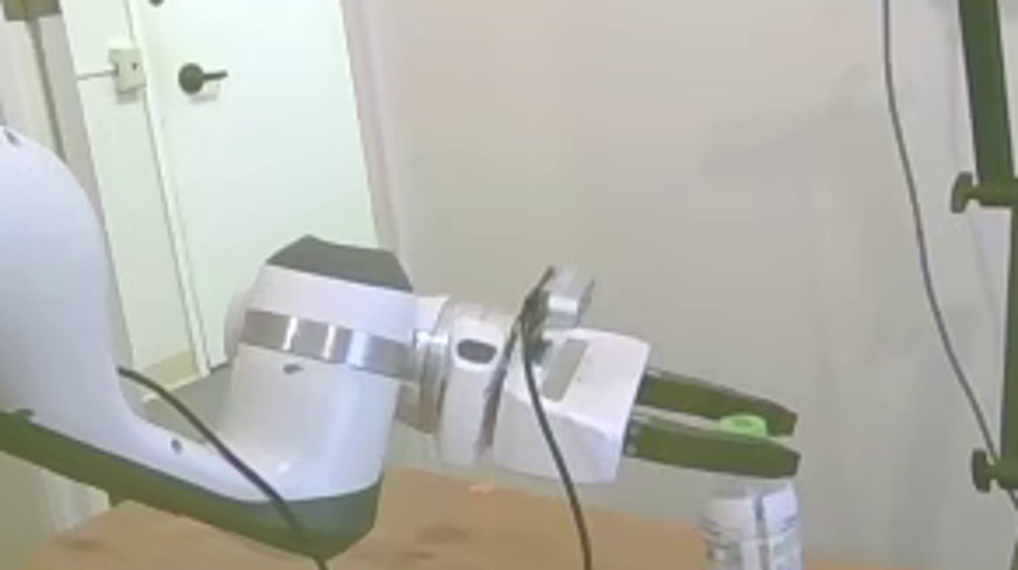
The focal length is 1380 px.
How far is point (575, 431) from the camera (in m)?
0.754
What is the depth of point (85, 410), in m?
0.642
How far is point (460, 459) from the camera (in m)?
0.786
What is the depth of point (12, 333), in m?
0.602
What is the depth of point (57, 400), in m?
0.630
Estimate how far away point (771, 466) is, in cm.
79.8
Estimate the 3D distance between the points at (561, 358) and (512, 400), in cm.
11.5
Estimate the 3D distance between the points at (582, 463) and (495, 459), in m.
0.052
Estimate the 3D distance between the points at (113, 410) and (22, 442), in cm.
4.5
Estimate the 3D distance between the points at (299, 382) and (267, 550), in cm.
9.4
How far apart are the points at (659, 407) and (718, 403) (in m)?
0.037
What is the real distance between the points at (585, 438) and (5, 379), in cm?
30.6
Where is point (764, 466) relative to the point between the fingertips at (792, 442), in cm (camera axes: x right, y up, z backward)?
-2.4, -1.0, 3.3
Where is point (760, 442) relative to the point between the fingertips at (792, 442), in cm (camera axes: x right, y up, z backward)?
-2.7, 0.4, 3.7
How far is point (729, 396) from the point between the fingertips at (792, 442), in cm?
5.3
